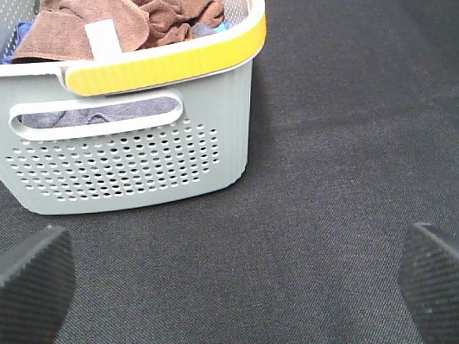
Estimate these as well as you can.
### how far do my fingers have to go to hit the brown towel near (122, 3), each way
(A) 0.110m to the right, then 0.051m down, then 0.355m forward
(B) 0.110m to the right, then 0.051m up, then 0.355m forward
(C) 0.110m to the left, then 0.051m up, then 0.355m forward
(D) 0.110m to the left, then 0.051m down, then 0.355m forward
(C) 0.110m to the left, then 0.051m up, then 0.355m forward

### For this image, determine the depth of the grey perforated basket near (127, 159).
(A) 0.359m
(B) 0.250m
(A) 0.359m

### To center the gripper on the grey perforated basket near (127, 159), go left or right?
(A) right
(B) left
(B) left

